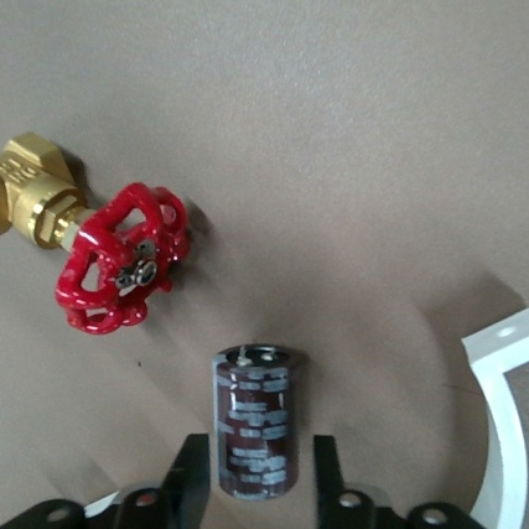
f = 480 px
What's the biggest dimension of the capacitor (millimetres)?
Roughly 52 mm.

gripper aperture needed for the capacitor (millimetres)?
About 27 mm.

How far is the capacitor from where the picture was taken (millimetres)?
Looks like 154 mm.

